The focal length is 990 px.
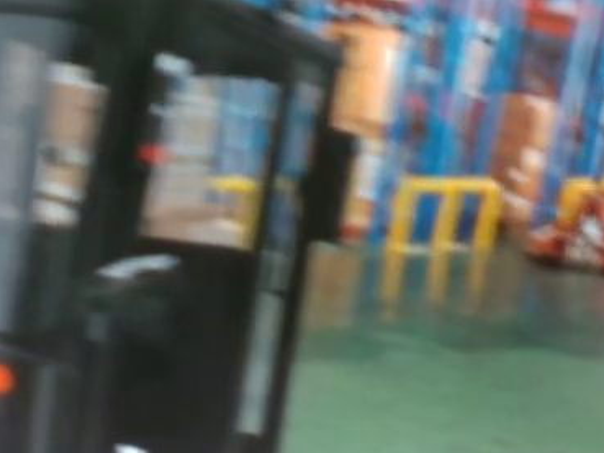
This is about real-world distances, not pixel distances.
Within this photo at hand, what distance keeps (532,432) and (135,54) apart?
0.267 ft

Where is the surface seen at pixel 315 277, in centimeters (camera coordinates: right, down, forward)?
(0.2, 0.8, 15.3)

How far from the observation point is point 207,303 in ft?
0.51

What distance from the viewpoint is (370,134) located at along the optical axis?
0.15 metres

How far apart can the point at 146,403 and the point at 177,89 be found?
0.05 meters

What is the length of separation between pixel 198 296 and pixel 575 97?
2.48 inches

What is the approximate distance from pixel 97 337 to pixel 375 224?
0.05 metres

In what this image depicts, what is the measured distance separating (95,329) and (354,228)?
0.04 m

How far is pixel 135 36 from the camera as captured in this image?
14.8cm

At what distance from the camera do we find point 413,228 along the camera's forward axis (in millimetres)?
149

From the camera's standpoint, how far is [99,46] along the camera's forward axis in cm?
14.7

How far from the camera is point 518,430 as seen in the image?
14.8cm

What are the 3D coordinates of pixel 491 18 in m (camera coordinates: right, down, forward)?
(0.027, -0.029, 0.144)

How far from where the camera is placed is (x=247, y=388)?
0.515 feet

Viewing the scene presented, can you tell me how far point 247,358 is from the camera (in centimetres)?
15.6

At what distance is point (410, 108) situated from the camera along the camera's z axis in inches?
5.82

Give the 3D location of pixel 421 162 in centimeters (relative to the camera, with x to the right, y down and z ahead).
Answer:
(1.8, -0.9, 14.8)
